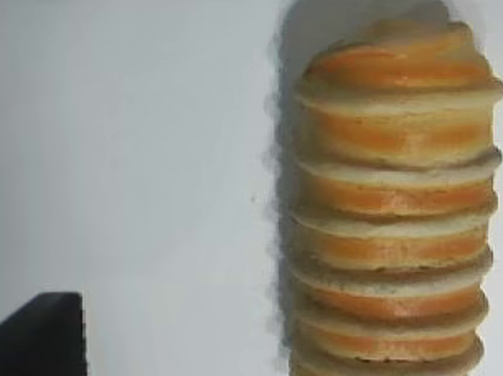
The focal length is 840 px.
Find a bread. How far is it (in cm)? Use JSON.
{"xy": [398, 159], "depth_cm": 23.0}
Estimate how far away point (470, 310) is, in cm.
24.3
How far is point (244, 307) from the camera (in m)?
0.292
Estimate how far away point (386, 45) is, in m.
0.229
